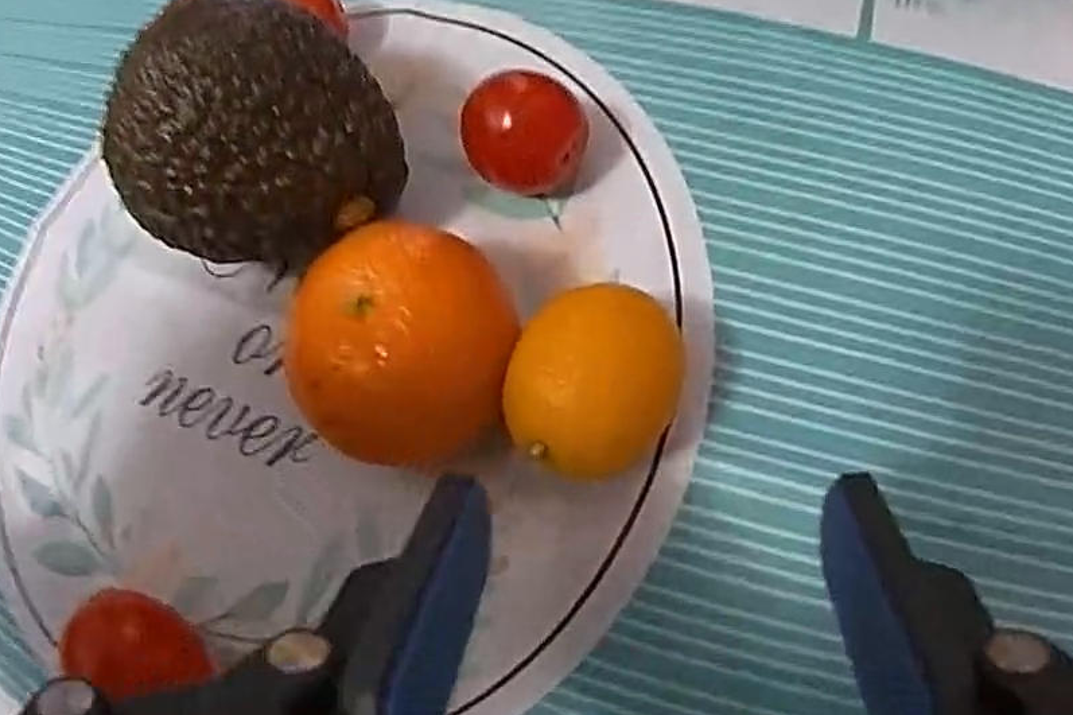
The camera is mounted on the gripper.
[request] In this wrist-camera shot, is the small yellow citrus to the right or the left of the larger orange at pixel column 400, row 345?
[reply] right
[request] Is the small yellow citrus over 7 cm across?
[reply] no
